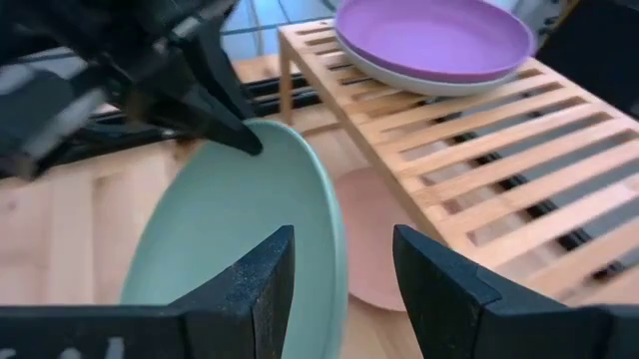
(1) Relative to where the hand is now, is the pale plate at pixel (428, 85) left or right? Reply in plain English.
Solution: Compared with the jaws, the pale plate at pixel (428, 85) is off to the right.
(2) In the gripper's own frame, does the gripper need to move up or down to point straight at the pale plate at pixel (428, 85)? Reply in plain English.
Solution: In the tool frame, the vertical direction toward the pale plate at pixel (428, 85) is up.
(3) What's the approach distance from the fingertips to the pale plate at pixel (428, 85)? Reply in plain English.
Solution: Measured along the approach axis, the fingertips are short of the pale plate at pixel (428, 85) by 192 millimeters.
